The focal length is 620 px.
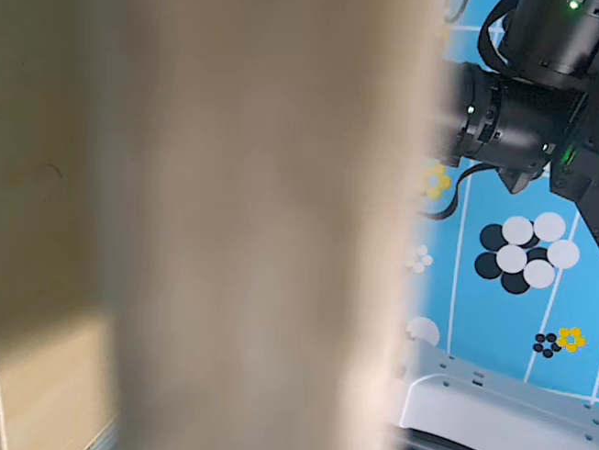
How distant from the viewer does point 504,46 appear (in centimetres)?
41.7

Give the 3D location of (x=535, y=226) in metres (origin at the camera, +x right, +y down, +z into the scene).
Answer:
(0.290, 0.001, 0.832)

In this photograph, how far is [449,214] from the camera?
0.837 meters

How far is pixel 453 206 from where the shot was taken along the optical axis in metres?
0.835

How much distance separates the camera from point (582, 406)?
54.7 centimetres

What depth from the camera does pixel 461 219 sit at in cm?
85.8

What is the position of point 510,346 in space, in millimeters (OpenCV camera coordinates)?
(277, 153, 886)

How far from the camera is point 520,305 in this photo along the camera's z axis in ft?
2.835

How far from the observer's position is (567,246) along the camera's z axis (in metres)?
0.825

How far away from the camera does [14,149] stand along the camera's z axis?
0.851 feet

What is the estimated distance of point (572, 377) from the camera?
2.837ft
